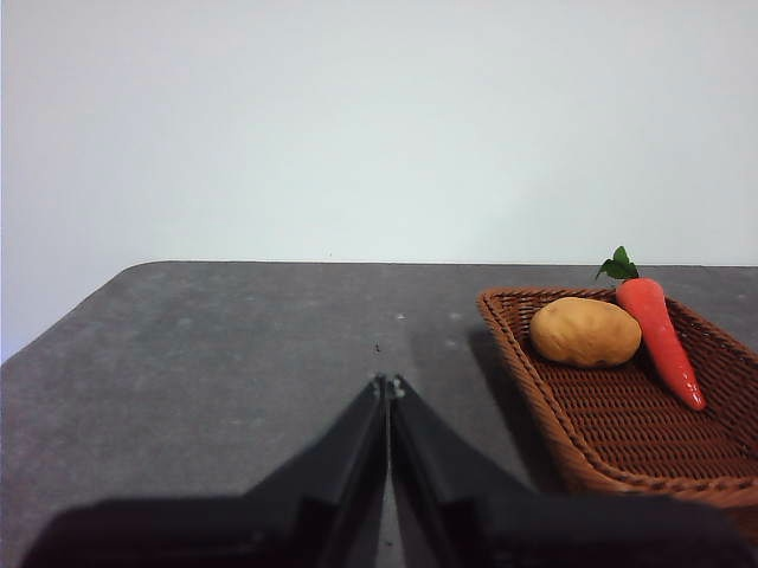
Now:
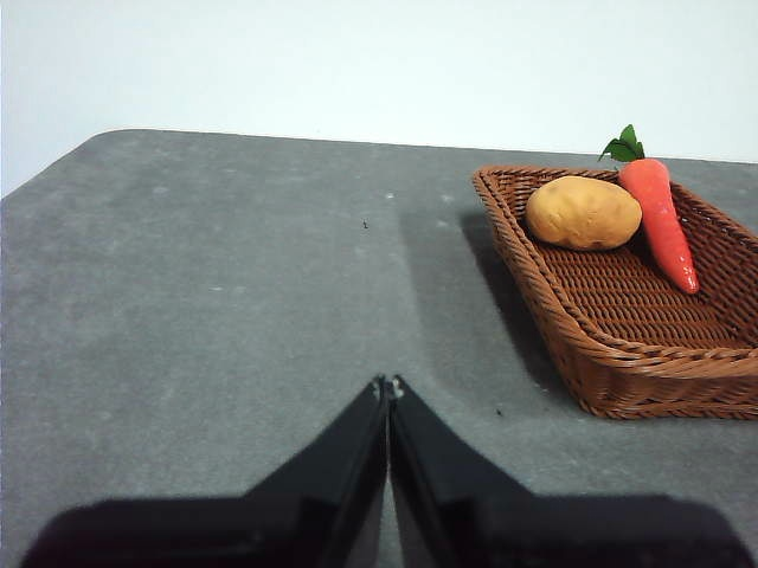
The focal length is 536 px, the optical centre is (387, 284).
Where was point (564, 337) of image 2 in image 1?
[573, 470]
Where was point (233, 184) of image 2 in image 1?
[253, 311]
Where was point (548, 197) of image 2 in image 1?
[550, 318]
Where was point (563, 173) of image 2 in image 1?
[562, 293]
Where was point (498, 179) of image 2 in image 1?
[501, 301]
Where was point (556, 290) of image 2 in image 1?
[560, 420]
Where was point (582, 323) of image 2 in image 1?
[588, 455]
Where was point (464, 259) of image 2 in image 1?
[474, 380]
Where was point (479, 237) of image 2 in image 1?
[487, 356]
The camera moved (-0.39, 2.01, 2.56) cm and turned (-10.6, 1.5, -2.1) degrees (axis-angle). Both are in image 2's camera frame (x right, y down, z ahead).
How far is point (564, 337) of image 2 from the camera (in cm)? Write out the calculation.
In image 1: (573, 470)
Lens distortion: small
Corrected for the turn = (573, 470) rotated by (10.6, -1.5, 2.1) degrees = (545, 369)
Disparity in y = 369 - 337 = 32 px
Pixels from centre = 369 - 284 = 85 px
Depth = (focal length × move down - pixels from centre × move ahead) / disparity = (536 × 2.01 - 85 × 2.56) / 32 = (1077.36 - 217.6) / 32 = 859.76 / 32 = 26.9 cm
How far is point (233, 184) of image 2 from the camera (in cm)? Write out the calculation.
In image 1: (253, 311)
Lens distortion: small
Corrected for the turn = (253, 311) rotated by (10.6, -1.5, 2.1) degrees = (238, 206)
Disparity in y = 206 - 184 = 22 px
Pixels from centre = 206 - 284 = -78 px
Depth = (focal length × move down - pixels from centre × move ahead) / disparity = (536 × 2.01 - (-78) × 2.56) / 22 = (1077.36 - (-199.68)) / 22 = 1277.04 / 22 = 58.0 cm
